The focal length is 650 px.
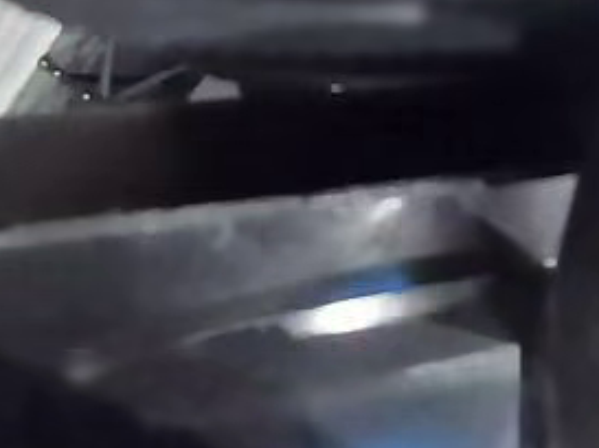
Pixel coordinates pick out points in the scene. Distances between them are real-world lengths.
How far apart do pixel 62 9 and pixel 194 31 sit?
11 mm

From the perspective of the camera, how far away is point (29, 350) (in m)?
0.086

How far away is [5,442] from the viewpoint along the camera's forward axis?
3.72 inches

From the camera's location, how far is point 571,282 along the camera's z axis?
0.064 metres

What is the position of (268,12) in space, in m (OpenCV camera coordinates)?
(-0.002, -0.018, 0.057)

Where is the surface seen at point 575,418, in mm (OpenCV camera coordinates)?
(28, 20, 64)

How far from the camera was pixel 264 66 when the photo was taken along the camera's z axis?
0.228ft

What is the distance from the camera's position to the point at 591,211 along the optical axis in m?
0.060

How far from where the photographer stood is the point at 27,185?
7.6 centimetres

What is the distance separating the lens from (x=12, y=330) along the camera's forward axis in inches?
3.29

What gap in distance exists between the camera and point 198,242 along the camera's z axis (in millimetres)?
77

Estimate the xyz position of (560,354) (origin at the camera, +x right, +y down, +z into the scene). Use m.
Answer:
(0.027, 0.014, 0.065)

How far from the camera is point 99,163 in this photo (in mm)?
77
